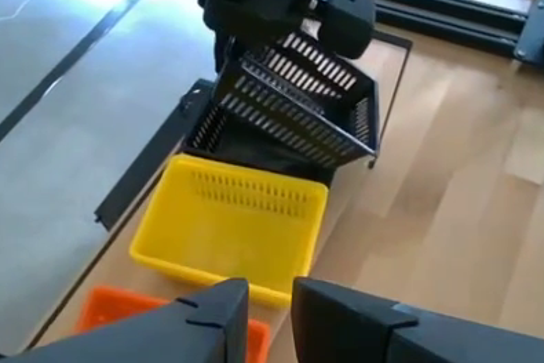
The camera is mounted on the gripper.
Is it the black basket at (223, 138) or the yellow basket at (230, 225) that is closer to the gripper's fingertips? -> The yellow basket.
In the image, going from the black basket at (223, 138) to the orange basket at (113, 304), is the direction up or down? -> Down.
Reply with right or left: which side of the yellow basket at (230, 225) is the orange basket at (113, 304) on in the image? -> Left.
